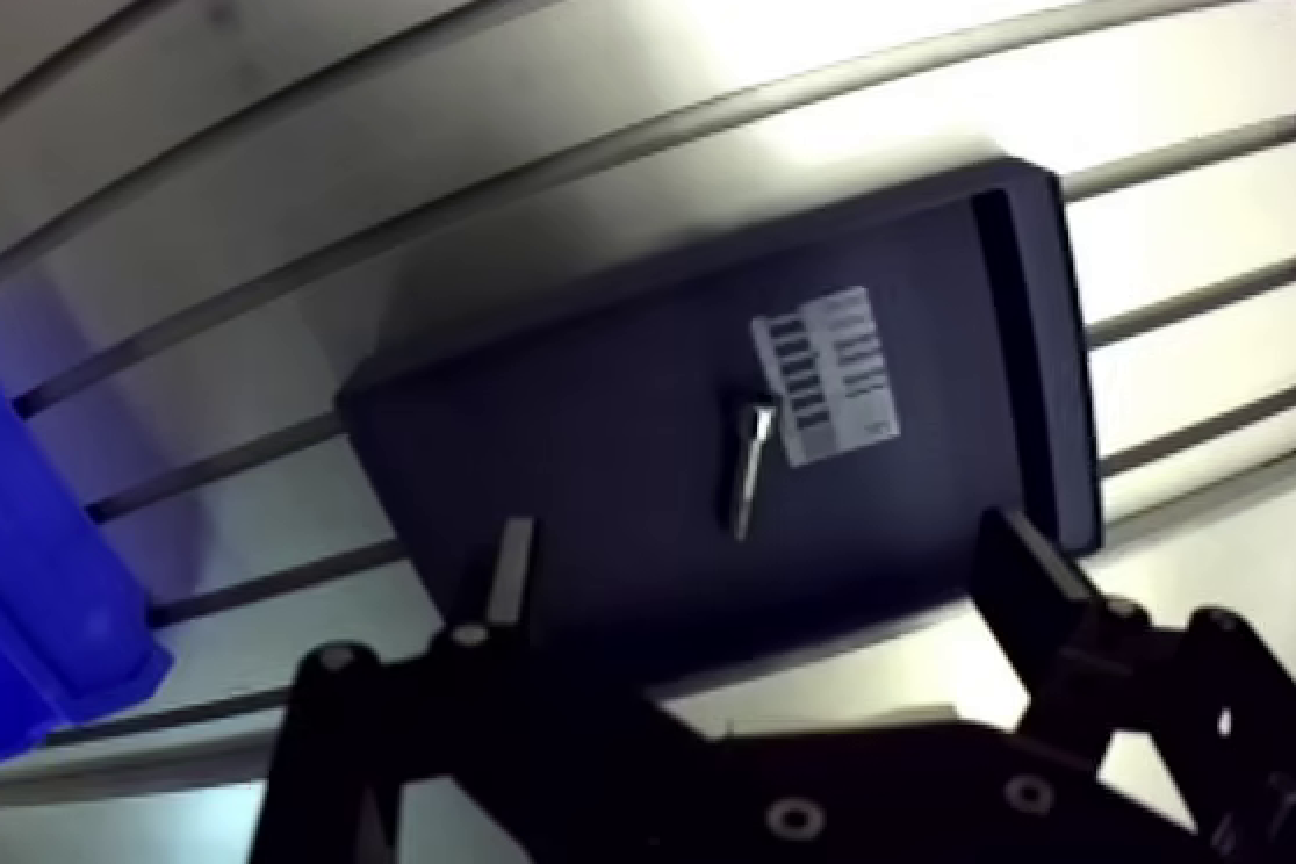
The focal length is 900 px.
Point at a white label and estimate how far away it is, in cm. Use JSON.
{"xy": [816, 340], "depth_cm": 25.4}
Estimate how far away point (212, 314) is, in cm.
27.2
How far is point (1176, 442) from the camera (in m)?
0.274
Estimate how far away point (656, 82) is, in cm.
23.2
